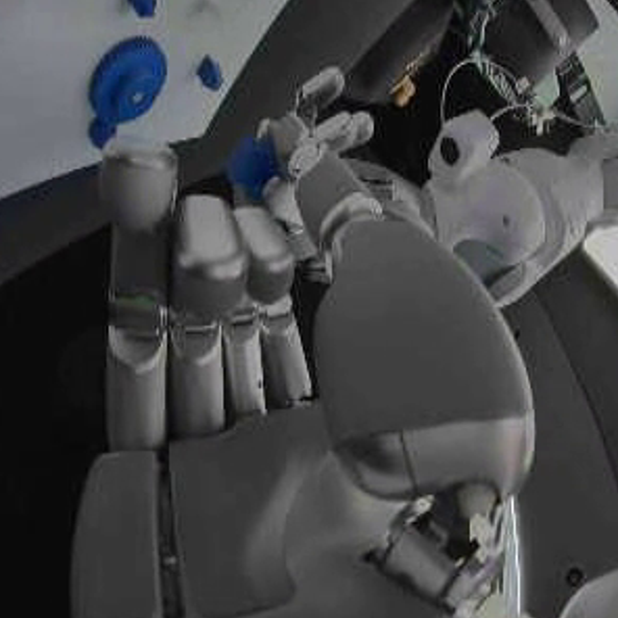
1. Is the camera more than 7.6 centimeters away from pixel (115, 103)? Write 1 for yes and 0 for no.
1
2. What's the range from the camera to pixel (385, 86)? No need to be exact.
About 132 centimeters from the camera.
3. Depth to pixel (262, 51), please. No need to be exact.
It's 26 centimeters away.
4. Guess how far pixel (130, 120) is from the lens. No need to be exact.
I'd say 16 centimeters.
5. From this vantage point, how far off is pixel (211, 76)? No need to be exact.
The depth is 20 centimeters.
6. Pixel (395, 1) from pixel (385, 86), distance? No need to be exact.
110 centimeters
